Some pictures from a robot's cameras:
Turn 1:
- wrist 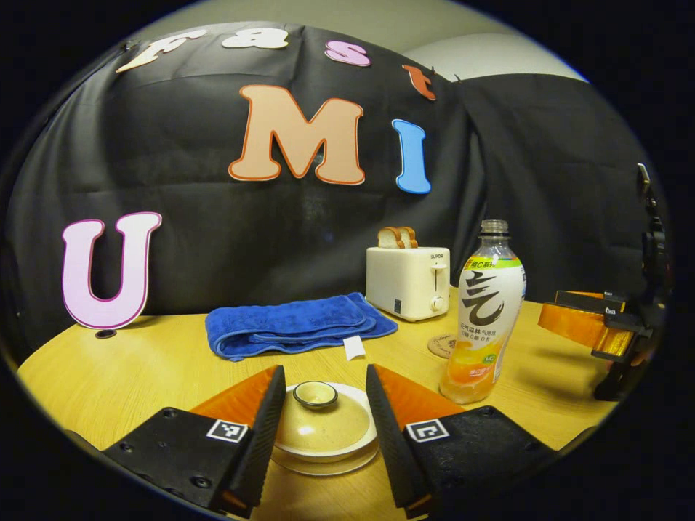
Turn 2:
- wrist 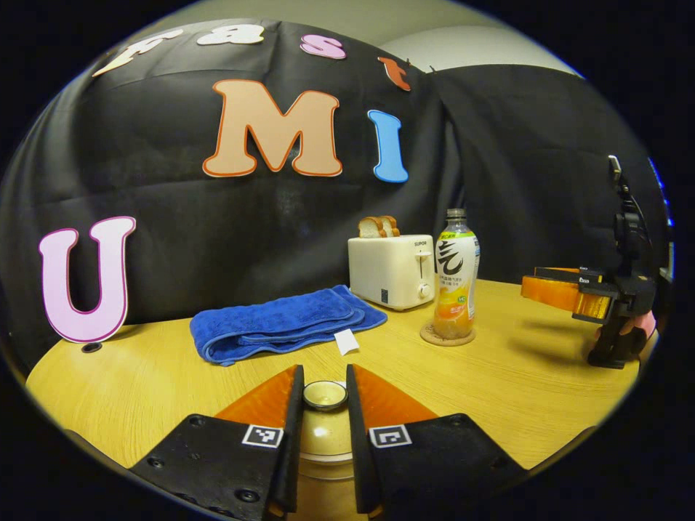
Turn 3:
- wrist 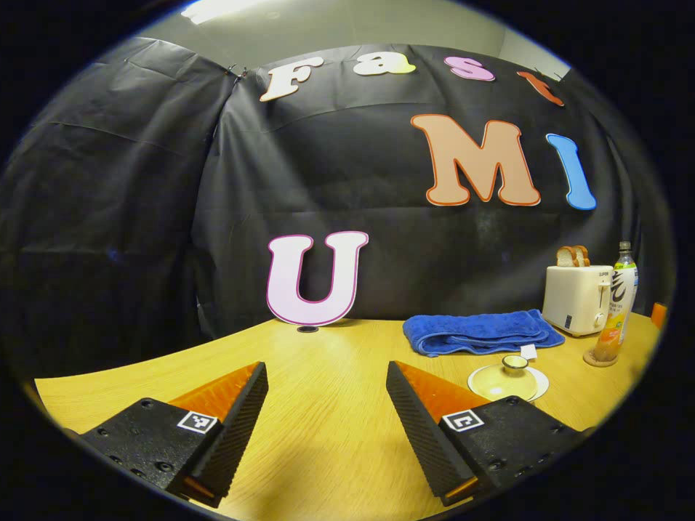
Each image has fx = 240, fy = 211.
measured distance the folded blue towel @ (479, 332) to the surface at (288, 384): 36.7 cm
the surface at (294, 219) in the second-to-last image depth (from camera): 56.2 cm
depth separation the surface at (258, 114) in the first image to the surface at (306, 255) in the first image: 18.5 cm
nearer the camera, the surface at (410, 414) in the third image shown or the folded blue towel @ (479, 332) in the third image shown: the surface at (410, 414) in the third image shown
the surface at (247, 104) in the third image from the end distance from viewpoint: 41.3 cm
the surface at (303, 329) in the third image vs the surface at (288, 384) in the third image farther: the surface at (303, 329) in the third image
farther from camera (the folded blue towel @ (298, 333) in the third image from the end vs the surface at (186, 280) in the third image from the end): the surface at (186, 280) in the third image from the end
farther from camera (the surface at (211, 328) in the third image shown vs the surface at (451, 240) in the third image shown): the surface at (211, 328) in the third image shown
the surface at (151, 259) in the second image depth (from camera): 38.1 cm
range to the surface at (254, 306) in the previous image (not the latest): 44.3 cm
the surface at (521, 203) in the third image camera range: 50.2 cm
